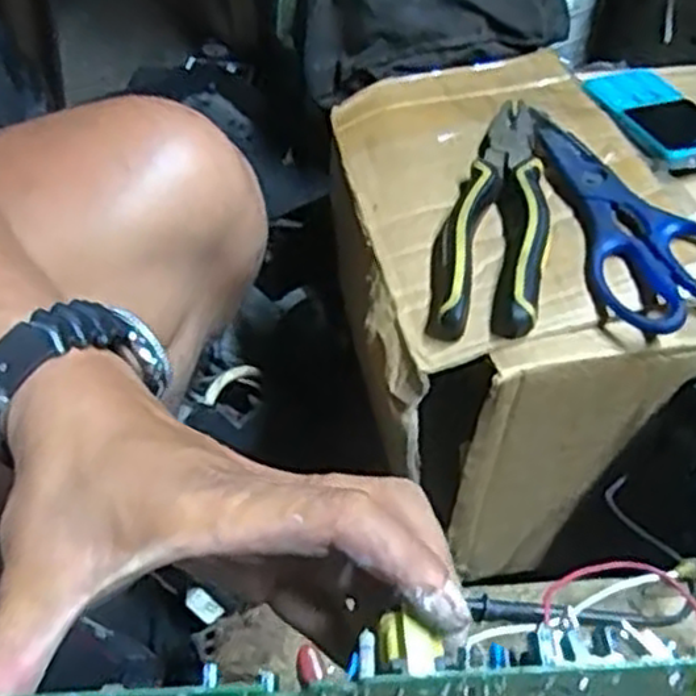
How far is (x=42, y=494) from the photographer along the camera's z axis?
0.30m

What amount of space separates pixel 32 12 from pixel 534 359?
0.85 m

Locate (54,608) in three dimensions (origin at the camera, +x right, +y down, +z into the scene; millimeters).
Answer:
(-87, 77, 273)

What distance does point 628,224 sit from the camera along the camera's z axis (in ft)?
1.65

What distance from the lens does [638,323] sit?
0.45 m

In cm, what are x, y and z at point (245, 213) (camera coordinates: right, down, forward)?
(-5.5, -7.2, 48.6)

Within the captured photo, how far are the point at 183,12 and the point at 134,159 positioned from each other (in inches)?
47.07

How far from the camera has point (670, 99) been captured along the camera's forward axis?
0.60m

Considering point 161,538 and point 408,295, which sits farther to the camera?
point 408,295

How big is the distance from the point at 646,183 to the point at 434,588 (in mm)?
350

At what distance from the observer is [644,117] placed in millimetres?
600

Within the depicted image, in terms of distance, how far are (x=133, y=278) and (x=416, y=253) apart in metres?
0.17

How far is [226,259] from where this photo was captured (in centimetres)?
49.1

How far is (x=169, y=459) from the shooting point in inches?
11.51

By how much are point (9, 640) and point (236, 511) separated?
73mm

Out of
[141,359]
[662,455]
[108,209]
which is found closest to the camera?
[141,359]

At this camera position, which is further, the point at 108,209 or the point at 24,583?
the point at 108,209

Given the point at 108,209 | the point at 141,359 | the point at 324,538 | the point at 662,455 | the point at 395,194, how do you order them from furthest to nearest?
the point at 395,194
the point at 662,455
the point at 108,209
the point at 141,359
the point at 324,538

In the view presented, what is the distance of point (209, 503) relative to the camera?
277 mm

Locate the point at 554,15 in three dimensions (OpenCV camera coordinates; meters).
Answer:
(0.171, -0.276, 0.743)

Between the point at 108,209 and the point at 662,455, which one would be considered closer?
the point at 108,209

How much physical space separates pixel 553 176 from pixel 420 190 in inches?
3.26

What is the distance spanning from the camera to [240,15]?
148.2cm
